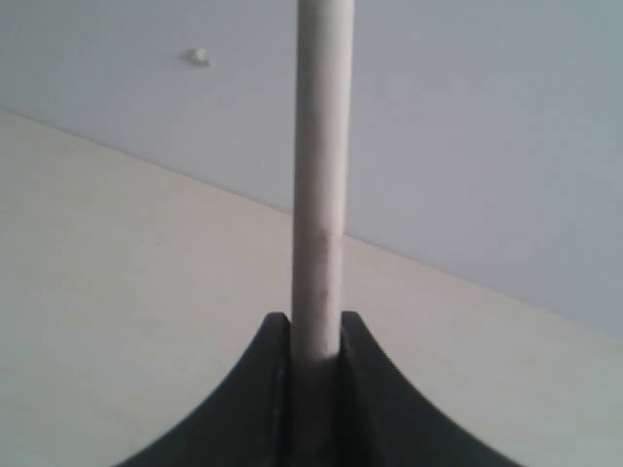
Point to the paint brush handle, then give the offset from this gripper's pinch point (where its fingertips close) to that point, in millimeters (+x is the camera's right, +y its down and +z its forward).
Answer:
(321,185), offset (3, -37, -34)

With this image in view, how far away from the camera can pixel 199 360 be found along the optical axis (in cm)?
33.3

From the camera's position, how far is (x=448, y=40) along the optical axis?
0.406 metres

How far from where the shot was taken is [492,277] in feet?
1.742

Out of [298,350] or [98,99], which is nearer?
[298,350]

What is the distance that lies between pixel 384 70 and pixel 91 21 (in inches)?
10.59

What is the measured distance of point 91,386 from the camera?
0.291 metres

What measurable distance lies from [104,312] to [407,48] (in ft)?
1.049

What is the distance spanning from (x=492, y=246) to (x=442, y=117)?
0.516 feet

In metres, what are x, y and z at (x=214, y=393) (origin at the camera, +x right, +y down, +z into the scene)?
(-0.016, 0.030, 0.081)

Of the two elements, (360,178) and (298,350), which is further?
(360,178)

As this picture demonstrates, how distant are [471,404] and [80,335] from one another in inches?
11.78

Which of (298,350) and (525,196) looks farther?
(525,196)

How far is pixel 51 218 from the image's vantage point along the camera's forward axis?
393mm

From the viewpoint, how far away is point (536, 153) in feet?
1.468

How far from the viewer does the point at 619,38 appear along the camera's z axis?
38.7cm

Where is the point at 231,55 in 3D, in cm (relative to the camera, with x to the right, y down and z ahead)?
(-7.2, -14.6, 44.0)

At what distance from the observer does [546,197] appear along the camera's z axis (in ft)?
1.540
